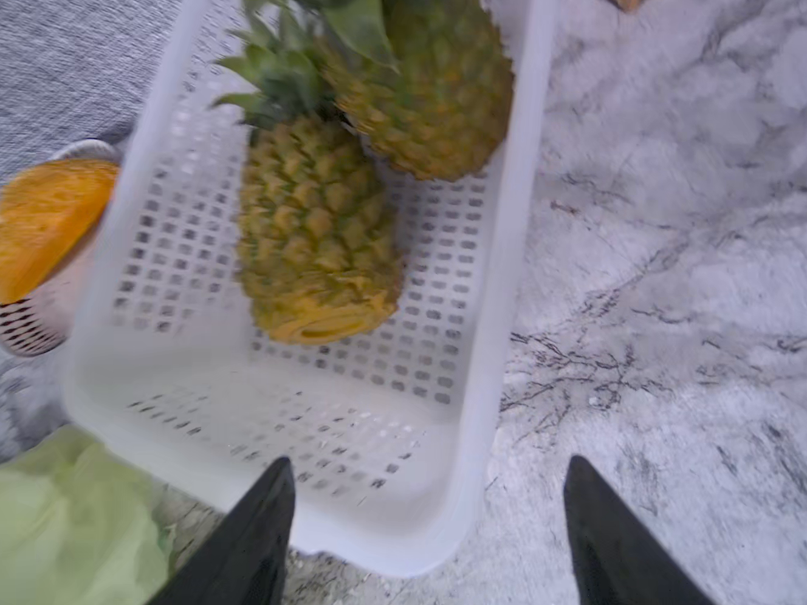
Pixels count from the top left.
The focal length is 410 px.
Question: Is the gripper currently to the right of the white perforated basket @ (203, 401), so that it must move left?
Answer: yes

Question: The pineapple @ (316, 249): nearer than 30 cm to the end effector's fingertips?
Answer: yes

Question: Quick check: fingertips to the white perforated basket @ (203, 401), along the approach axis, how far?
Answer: Something like 0.125 m.

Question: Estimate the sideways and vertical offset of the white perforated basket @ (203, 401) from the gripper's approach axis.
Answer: Shift 0.142 m to the left and 0.103 m down.

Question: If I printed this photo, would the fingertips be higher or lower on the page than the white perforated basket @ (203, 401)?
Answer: In the photo, the fingertips appear lower than the white perforated basket @ (203, 401).

